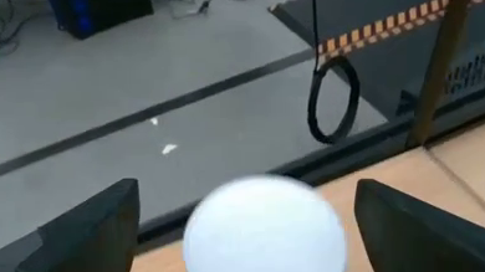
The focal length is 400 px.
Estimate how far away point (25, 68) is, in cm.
200.1
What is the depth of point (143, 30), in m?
2.073
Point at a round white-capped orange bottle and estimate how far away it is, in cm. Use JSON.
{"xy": [264, 257], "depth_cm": 10.5}
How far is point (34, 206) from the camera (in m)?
1.357
